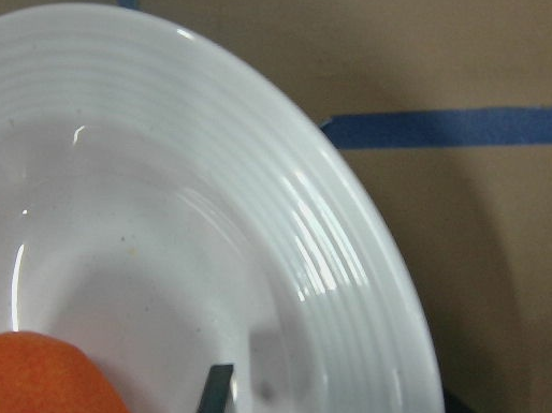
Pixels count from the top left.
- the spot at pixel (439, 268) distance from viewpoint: 13.3cm
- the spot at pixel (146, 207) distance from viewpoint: 15.7cm
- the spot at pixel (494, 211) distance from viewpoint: 12.6cm
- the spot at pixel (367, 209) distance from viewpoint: 10.6cm
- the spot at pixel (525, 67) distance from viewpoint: 11.9cm
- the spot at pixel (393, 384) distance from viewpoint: 11.0cm
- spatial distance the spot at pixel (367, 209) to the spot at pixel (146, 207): 8.0cm
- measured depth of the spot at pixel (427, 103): 12.9cm
